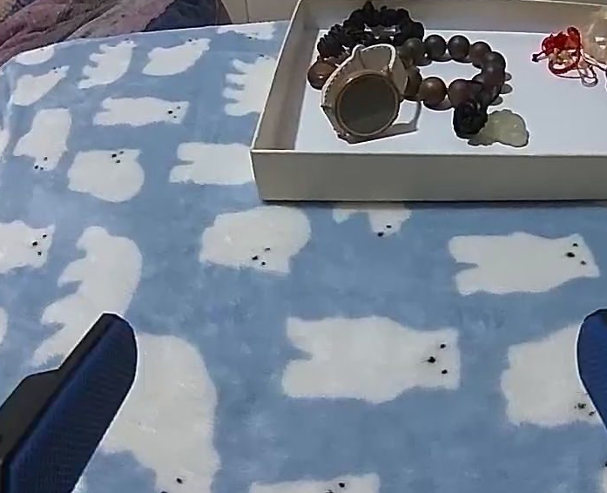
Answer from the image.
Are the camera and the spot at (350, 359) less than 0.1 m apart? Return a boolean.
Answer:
False
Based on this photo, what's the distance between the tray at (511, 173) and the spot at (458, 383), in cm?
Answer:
12.0 cm.
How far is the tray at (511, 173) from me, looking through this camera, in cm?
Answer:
26.8 cm.
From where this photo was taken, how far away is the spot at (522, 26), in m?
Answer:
0.427 m.
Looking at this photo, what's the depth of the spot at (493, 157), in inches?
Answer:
10.3 in.
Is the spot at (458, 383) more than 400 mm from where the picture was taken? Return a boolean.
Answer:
False
